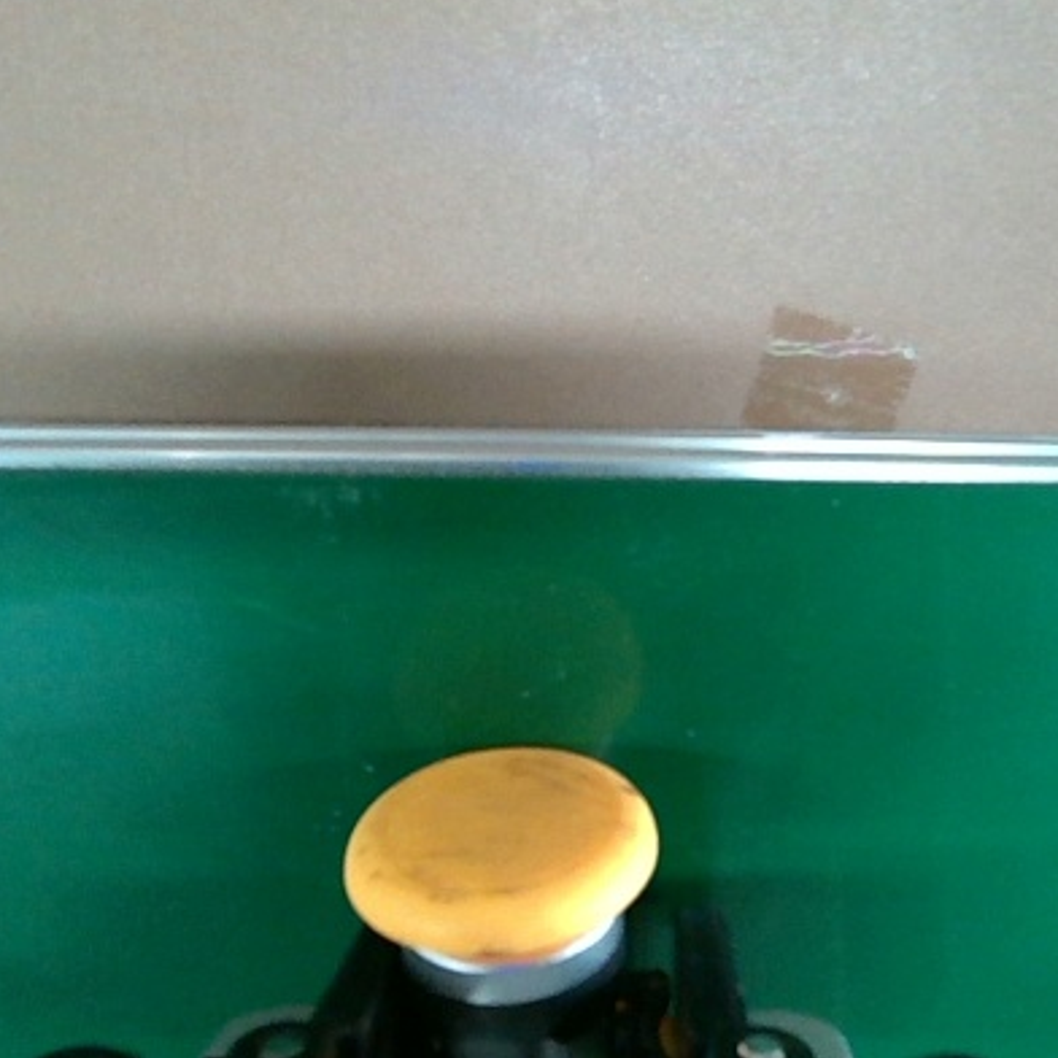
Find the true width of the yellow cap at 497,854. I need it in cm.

About 4.0 centimeters across.

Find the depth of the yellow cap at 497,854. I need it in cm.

That's 13.4 centimeters.

